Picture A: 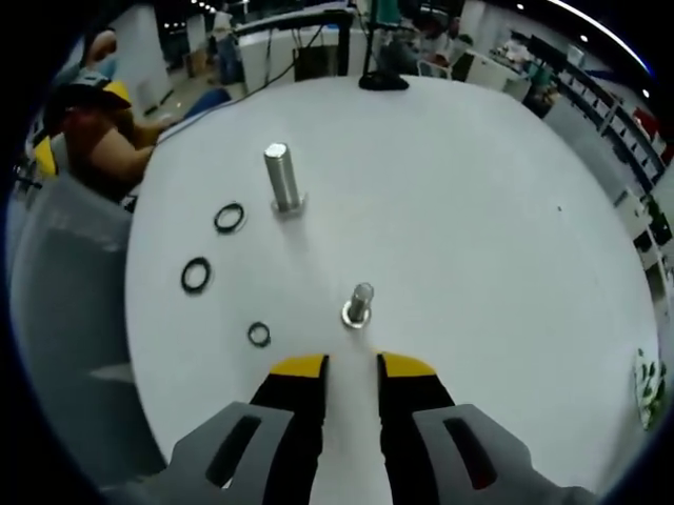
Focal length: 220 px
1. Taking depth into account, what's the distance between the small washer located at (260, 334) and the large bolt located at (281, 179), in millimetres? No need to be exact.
116 millimetres
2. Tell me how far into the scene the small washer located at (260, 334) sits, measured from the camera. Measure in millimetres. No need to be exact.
148 millimetres
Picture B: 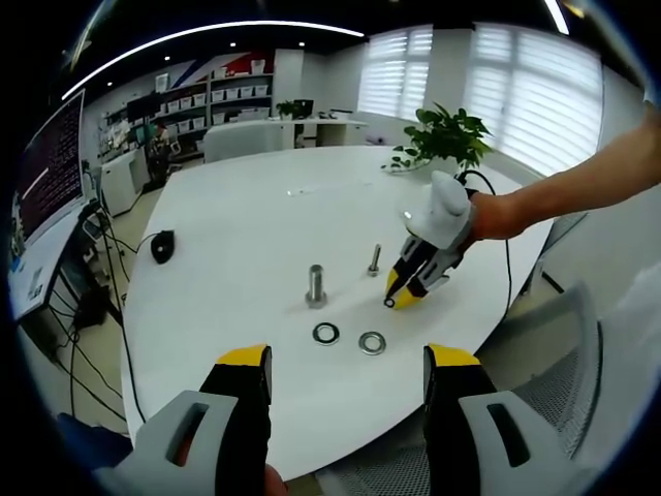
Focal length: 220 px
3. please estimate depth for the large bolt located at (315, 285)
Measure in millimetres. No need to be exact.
294 millimetres
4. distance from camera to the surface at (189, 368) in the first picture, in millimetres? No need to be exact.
129 millimetres
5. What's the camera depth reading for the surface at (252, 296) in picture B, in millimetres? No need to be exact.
321 millimetres
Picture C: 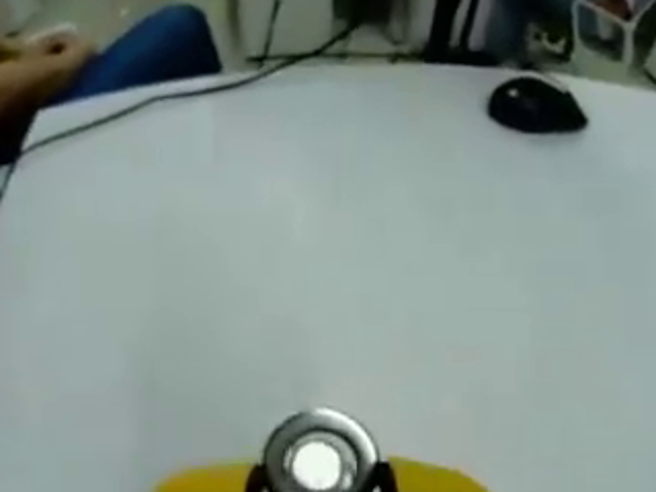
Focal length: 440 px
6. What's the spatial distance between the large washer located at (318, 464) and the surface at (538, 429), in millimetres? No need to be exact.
138 millimetres
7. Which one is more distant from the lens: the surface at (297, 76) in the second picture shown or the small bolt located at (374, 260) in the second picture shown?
the surface at (297, 76) in the second picture shown
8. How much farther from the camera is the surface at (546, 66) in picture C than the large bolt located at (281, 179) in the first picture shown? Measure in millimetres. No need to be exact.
1608 millimetres
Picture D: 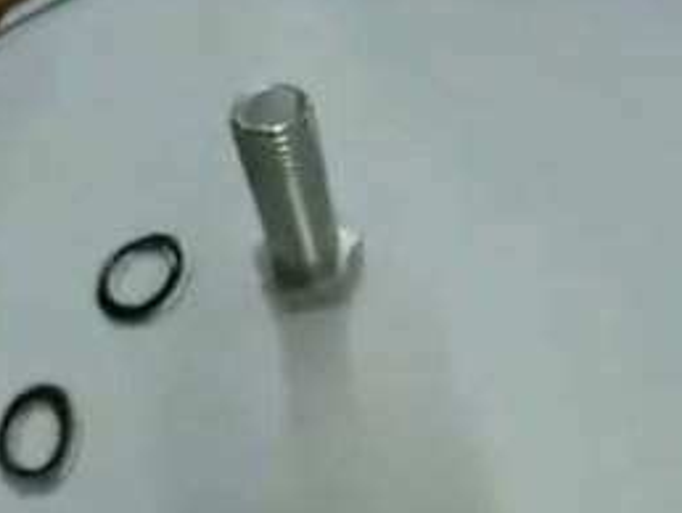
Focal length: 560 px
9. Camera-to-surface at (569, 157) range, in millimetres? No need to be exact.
198 millimetres
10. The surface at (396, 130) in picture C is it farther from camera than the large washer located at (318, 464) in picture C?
yes
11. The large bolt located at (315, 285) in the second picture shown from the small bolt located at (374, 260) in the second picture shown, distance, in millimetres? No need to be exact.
120 millimetres
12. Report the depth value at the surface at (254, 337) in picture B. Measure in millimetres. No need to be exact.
265 millimetres
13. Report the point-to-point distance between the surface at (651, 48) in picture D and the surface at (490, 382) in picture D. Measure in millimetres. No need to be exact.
207 millimetres
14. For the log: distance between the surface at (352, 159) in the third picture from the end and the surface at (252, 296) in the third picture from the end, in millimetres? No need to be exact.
878 millimetres
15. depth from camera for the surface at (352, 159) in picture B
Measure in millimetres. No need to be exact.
999 millimetres
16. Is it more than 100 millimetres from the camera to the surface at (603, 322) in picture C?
yes
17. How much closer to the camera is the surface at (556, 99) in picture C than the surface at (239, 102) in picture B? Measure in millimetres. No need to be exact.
2920 millimetres
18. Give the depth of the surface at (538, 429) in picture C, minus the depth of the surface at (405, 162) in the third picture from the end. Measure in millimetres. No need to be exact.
-636 millimetres
